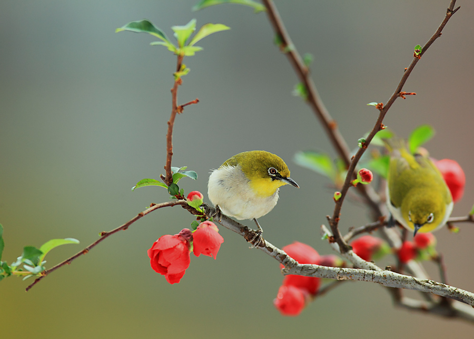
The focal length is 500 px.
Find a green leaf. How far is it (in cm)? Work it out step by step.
Pixel: (149, 30)
Edge pixels: (127, 23), (175, 46)
Span in the image = sqrt((175 - 127)^2 + (46 - 23)^2) = 53 px
Physical span: about 3.4 cm
Depth = focal length * physical span / span in the image = 500 * 3.4 / 53 = 32.1 cm
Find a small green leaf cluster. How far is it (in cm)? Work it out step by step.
Pixel: (178, 35)
Edge pixels: (115, 29), (229, 28)
Span in the image = sqrt((229 - 115)^2 + (29 - 28)^2) = 114 px
Physical span: about 7.2 cm
Depth = focal length * physical span / span in the image = 500 * 7.2 / 114 = 31.6 cm
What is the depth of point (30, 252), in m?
0.355
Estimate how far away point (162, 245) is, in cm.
34.2
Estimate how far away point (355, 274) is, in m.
0.362
